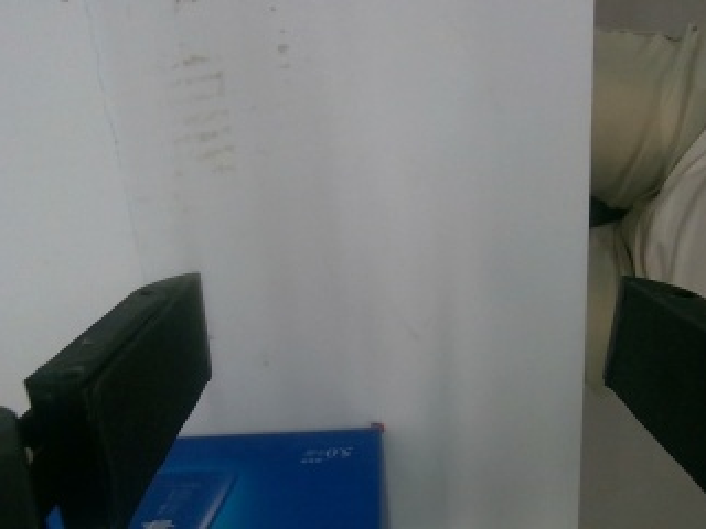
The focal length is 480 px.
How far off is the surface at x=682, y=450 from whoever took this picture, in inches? Somewhere near 3.0 in.
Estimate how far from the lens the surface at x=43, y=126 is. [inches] Its depth is about 12.1 in.
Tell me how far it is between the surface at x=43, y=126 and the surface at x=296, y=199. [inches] I'd say 6.7 in.
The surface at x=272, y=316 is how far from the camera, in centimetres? 33.0 cm, roughly.
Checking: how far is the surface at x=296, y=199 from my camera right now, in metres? I'd estimate 0.308 m.
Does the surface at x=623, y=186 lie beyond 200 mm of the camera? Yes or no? yes
